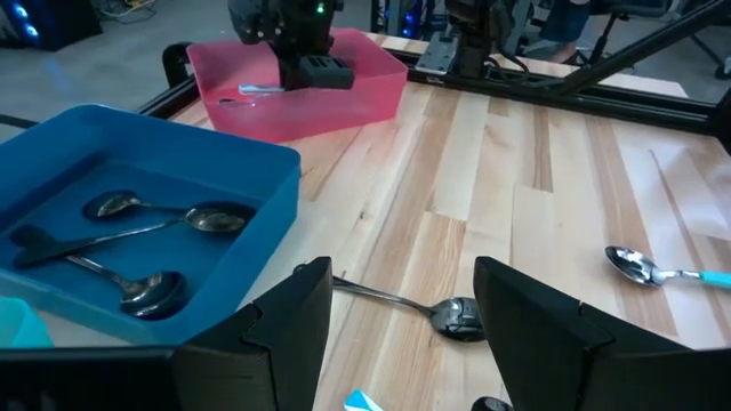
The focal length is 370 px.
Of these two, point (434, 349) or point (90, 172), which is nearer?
point (434, 349)

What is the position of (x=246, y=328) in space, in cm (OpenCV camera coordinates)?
(-2.1, 2.1, 6.4)

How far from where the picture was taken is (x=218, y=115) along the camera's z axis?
1.333 ft

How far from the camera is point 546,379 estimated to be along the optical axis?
70 millimetres

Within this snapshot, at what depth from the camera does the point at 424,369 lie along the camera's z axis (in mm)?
263

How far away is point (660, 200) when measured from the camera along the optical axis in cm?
41.3

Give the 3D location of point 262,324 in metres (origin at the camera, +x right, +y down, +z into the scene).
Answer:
(-0.019, 0.020, 0.065)

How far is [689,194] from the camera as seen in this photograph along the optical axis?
1.394 ft

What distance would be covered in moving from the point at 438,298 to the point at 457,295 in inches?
0.69

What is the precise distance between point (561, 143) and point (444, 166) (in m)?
0.178

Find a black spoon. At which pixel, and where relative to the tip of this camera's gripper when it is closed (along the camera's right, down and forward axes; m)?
[440,313], offset (0.045, 0.062, 0.177)

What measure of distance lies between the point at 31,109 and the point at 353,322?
8.691 ft

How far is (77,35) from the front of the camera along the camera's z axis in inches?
107.27

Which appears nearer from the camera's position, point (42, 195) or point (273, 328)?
point (273, 328)

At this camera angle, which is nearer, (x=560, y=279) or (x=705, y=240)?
(x=560, y=279)

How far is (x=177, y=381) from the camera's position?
1.41 inches

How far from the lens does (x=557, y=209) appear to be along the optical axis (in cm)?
39.4

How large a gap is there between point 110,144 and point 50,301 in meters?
0.220
